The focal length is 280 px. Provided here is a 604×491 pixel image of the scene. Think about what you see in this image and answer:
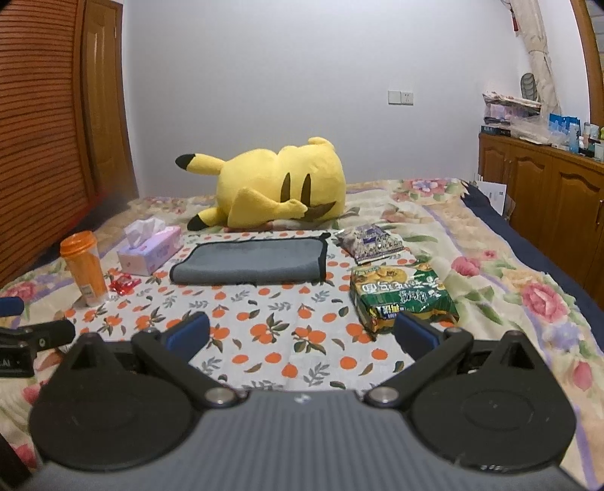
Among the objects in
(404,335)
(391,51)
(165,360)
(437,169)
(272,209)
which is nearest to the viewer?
(165,360)

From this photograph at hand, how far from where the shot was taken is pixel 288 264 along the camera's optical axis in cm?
52.4

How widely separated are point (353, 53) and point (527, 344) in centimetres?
192.4

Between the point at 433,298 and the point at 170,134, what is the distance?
80.27 inches

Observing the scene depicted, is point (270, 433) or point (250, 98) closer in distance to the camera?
point (270, 433)

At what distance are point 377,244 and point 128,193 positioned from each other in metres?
1.994

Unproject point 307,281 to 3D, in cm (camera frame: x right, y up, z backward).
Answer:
(0.8, -6.1, -50.2)

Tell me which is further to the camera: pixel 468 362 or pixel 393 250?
pixel 393 250

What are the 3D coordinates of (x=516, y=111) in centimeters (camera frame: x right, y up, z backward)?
(135.5, 86.0, -122.6)

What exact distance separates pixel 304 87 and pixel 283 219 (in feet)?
4.161

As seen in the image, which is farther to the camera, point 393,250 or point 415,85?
point 415,85

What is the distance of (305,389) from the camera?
289 millimetres

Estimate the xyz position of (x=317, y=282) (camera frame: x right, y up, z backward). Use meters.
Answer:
(0.025, -0.063, -0.499)

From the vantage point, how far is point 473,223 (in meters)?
0.738

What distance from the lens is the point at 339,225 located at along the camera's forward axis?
0.803 m

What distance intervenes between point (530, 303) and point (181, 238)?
2.646ft

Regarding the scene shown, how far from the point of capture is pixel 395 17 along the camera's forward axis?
4.330 feet

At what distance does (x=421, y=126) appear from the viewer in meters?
1.639

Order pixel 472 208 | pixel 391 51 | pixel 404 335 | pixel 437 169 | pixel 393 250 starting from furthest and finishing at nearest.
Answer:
pixel 437 169 > pixel 391 51 > pixel 472 208 > pixel 393 250 > pixel 404 335

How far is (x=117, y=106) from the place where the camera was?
1558 millimetres

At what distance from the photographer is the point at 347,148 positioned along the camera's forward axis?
1.757 meters

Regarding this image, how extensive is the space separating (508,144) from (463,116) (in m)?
0.444

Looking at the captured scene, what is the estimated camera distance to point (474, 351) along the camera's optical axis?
0.078m
